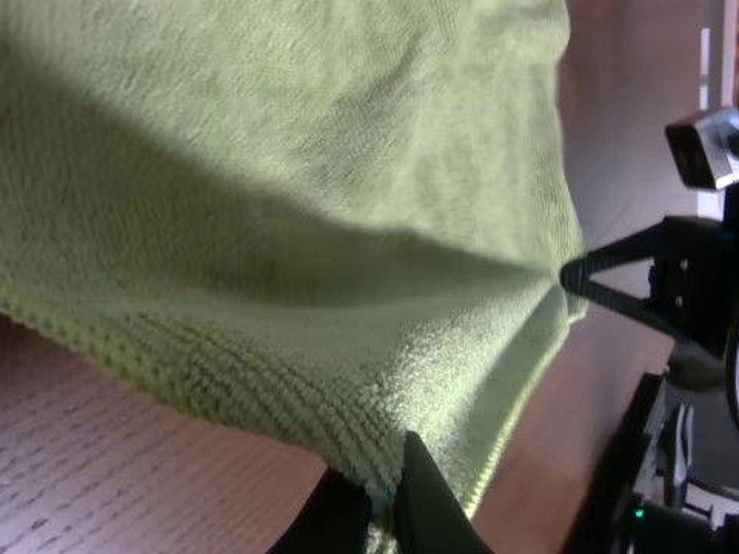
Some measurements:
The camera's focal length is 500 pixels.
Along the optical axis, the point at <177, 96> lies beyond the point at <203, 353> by 3 cm.
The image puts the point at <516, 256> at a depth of 27 cm.
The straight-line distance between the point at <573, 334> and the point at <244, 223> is 29 cm.
